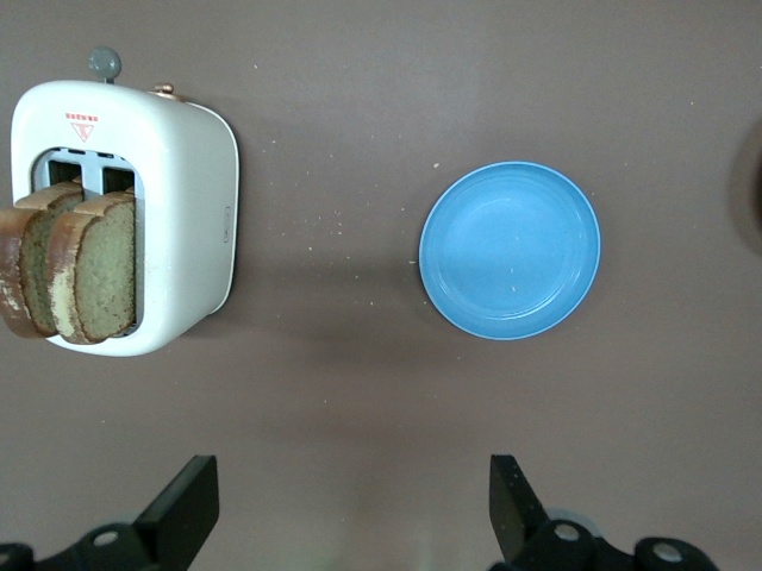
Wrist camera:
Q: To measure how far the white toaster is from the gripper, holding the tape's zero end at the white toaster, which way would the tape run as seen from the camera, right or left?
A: right
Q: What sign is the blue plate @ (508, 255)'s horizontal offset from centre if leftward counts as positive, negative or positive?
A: negative
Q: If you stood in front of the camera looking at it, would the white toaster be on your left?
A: no
